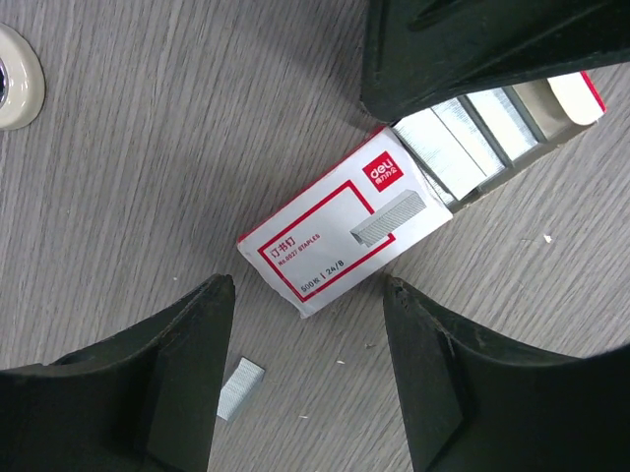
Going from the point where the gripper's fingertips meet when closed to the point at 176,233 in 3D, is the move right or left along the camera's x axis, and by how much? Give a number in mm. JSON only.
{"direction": "left", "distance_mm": 52}

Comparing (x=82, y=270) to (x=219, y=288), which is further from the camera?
(x=82, y=270)

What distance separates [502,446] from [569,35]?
0.078 metres

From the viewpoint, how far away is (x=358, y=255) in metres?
0.137

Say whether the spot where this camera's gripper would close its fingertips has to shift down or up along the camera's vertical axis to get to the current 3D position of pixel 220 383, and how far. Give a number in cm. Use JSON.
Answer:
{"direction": "down", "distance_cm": 3.0}

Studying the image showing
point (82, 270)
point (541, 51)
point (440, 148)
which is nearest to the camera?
point (541, 51)

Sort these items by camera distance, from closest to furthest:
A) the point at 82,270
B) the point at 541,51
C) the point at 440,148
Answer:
the point at 541,51 < the point at 440,148 < the point at 82,270

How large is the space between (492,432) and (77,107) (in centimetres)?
16.4

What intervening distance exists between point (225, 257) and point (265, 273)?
2.3 centimetres

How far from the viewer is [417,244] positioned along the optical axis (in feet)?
0.480

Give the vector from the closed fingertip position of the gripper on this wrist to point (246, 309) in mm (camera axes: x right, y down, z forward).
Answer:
(-26, 12, 13)

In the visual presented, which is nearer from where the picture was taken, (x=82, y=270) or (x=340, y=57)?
(x=340, y=57)

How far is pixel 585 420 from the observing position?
45 millimetres

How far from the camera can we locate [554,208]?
138mm

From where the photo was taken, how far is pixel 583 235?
0.140 meters

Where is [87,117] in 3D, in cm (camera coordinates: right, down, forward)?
(-8.6, -4.5, 14.4)

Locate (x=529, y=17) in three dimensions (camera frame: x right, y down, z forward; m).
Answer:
(0.042, -0.043, 0.075)

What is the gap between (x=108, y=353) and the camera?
0.251ft

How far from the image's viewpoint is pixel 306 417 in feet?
0.577

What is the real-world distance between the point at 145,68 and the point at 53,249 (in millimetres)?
86

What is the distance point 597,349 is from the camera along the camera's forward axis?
0.501 ft

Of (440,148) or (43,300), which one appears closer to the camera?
(440,148)

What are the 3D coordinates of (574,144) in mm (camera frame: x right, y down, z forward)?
(88, -32, 131)

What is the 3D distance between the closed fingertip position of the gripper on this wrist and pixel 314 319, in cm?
1.9

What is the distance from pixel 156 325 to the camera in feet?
0.311

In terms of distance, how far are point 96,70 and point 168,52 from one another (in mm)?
28

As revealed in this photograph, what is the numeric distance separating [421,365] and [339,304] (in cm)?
6.1
